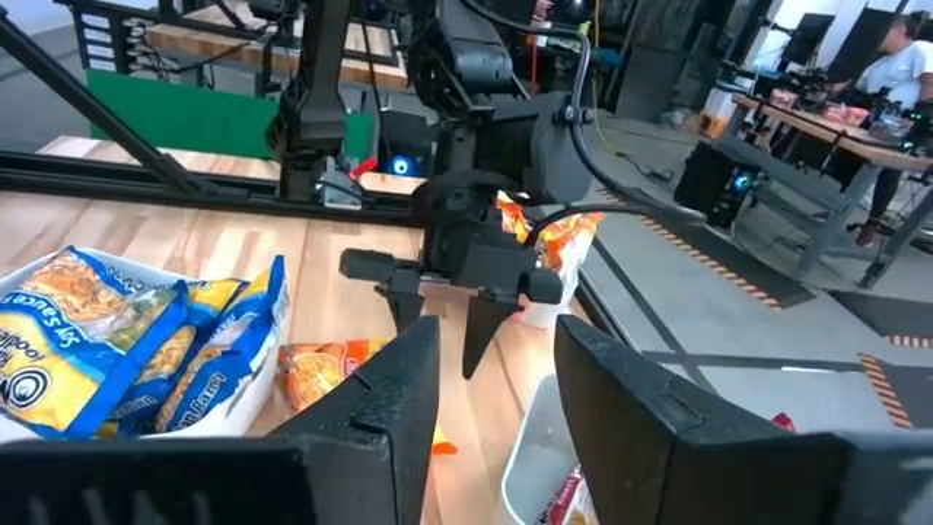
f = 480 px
Operator: Please say whether the packet at pixel <228, 358> lies to the right of the robot's hand.
(1) Yes (2) No
Robot: (2)
Operator: Looking down the gripper's axis, how far ahead of the tips is the white bin at pixel <228, 420>?
(1) 160 mm (2) 83 mm
Robot: (1)
Operator: Camera view: the white bin at pixel <228, 420> left or right of the gripper?
(1) left (2) right
Robot: (1)
Operator: In the wrist cam view, is the packet at pixel <228, 358> up or down from where the gripper points, and by how much?
(1) up by 93 mm (2) down by 93 mm
Robot: (2)
